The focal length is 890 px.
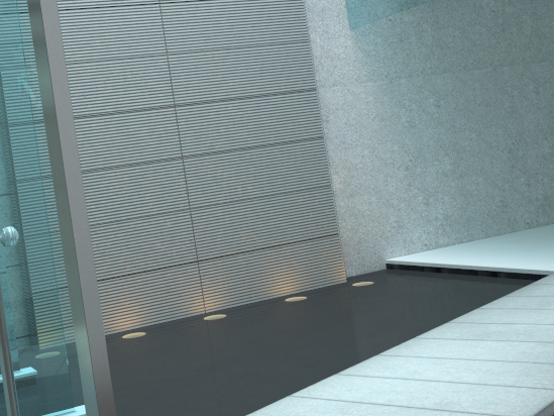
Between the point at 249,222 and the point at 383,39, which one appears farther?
the point at 383,39

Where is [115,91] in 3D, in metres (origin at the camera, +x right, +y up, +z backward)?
(-0.93, 0.67, -5.09)

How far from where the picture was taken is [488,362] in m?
3.17

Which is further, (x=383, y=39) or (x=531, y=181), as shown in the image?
(x=531, y=181)

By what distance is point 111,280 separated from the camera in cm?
506

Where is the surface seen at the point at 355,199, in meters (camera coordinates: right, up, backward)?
(0.52, 0.06, -6.06)

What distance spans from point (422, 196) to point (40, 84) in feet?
16.5

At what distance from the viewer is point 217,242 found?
5371 millimetres

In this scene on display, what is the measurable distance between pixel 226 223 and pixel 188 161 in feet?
1.47

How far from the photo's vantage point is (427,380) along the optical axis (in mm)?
3056

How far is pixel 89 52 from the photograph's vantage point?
501 cm

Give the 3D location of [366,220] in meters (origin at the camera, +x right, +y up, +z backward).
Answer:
(0.60, -0.08, -6.10)

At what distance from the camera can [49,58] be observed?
4.58 ft

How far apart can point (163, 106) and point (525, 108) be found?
2.94 m

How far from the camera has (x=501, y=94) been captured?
6667mm

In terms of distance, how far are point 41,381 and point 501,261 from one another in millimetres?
4018

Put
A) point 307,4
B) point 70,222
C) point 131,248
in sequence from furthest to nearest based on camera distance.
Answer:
1. point 307,4
2. point 131,248
3. point 70,222

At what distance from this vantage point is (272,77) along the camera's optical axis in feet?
18.3

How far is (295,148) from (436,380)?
279 centimetres

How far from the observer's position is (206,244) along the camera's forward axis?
5.34 meters

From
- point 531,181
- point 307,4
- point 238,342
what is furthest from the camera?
point 531,181

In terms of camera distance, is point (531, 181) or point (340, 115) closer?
point (340, 115)

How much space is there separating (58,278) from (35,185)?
0.18m
